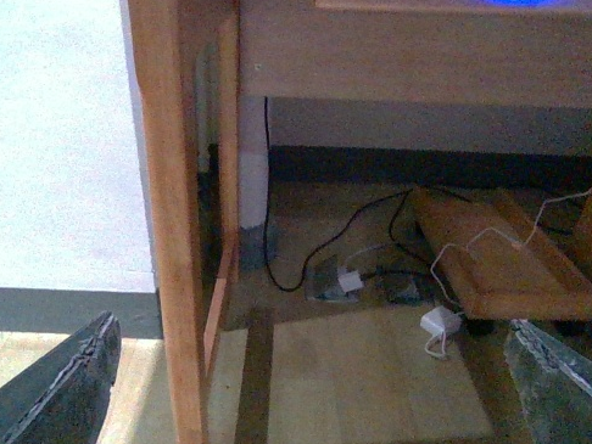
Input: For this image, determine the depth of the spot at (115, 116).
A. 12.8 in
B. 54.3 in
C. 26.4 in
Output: C
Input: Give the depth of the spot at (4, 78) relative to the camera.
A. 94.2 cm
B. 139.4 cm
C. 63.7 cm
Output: C
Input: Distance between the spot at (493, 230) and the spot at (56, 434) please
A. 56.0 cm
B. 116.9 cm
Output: B
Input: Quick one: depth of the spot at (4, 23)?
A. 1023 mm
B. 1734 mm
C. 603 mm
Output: C
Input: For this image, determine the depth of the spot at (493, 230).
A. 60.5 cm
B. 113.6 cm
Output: B
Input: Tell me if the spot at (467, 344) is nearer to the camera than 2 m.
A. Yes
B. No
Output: A
